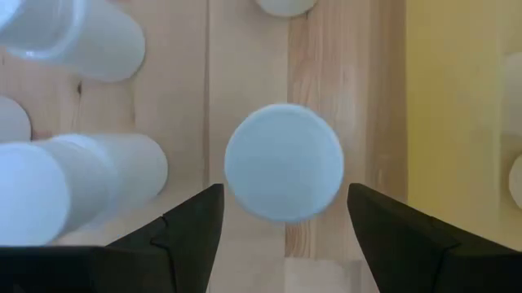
Q1. Pick the farther one: the white pill bottle at (75, 33) or the round cap at (283, 157).
A1. the white pill bottle

Q2. Could a parallel gripper set to 0.02 meters close around the round cap at (283, 157)? (Y/N)
A2. N

